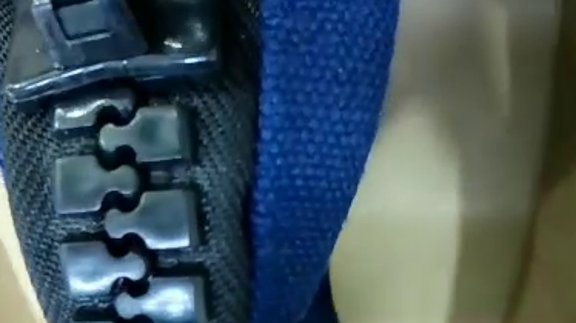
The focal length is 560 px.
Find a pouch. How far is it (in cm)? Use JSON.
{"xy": [180, 128], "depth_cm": 5.8}
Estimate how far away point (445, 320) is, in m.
0.173
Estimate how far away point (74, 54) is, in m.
0.056
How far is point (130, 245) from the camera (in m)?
0.061
